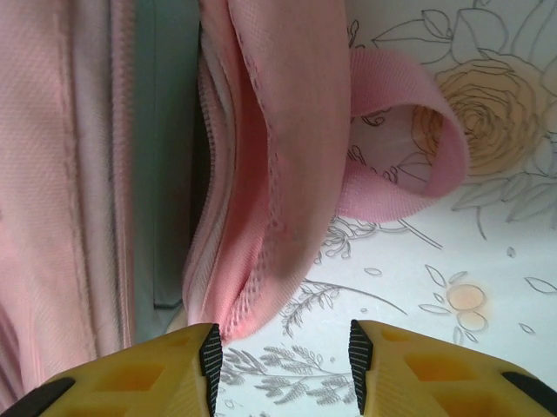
distance camera the point at (464,228)
a. 8.2 centimeters b. 3.8 centimeters c. 5.6 centimeters d. 12.2 centimeters

d

Let me check the distance from the point at (506,307) to the point at (414,76).
a. 8.9 centimeters b. 13.6 centimeters

a

In the actual world, the point at (464,228) is how far from the point at (416,221)? Use cm.

1.6 centimeters

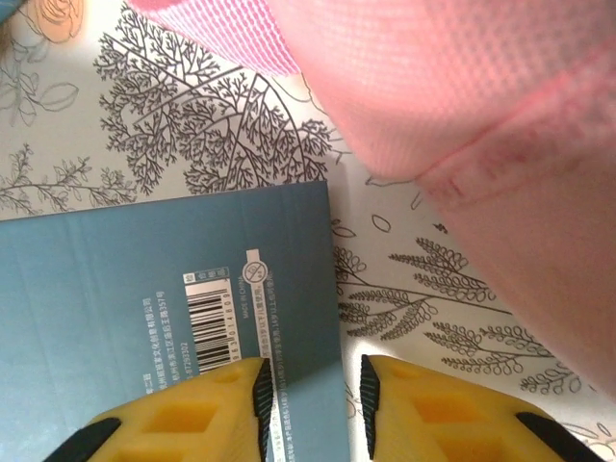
distance camera the point at (234,92)
a. 20.7 centimeters b. 84.6 centimeters c. 10.2 centimeters d. 41.9 centimeters

c

Let me check the distance from the point at (397,336) to the point at (194,399).
a. 5.4 centimeters b. 2.7 centimeters c. 1.3 centimeters

a

In the actual world, the point at (84,117) is how far from the point at (306,385)?
a. 8.1 centimeters b. 11.4 centimeters

b

